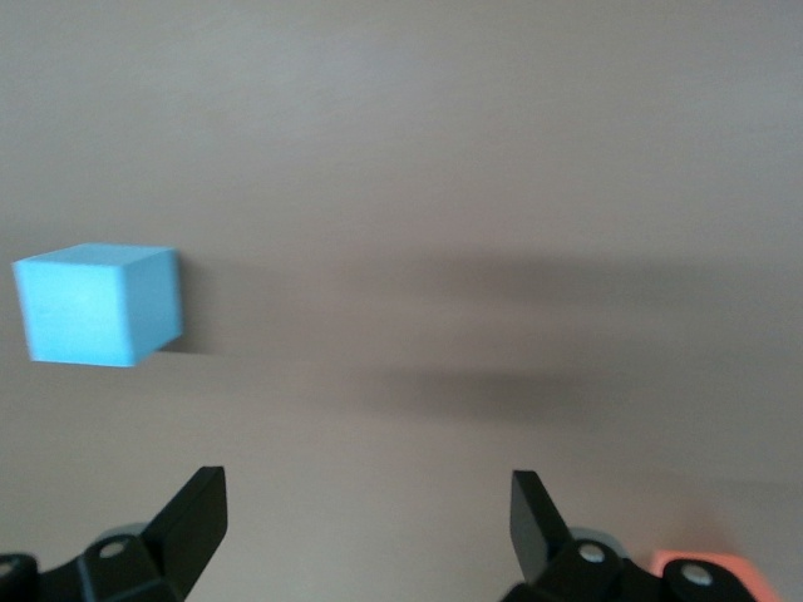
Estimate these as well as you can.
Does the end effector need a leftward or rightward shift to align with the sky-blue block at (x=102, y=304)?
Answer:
Left, as far as I can tell.
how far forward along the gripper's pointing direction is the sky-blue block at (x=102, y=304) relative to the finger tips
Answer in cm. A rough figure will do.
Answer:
Looks like 12 cm.
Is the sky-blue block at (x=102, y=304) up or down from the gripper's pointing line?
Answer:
It's up.
